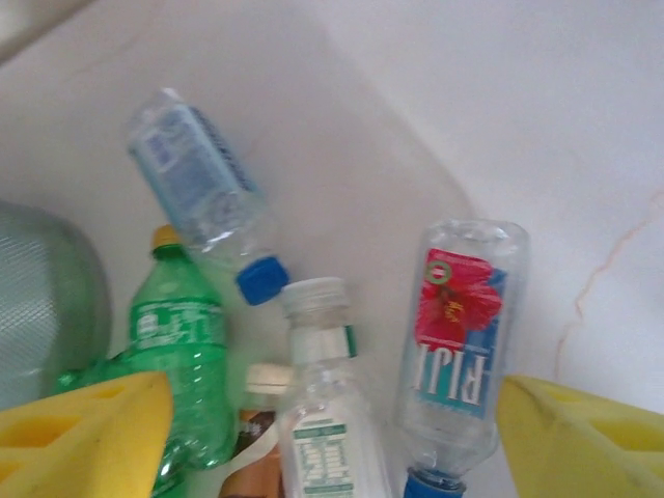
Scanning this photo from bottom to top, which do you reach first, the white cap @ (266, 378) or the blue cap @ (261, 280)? the white cap
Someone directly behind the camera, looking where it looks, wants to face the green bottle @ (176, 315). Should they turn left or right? left
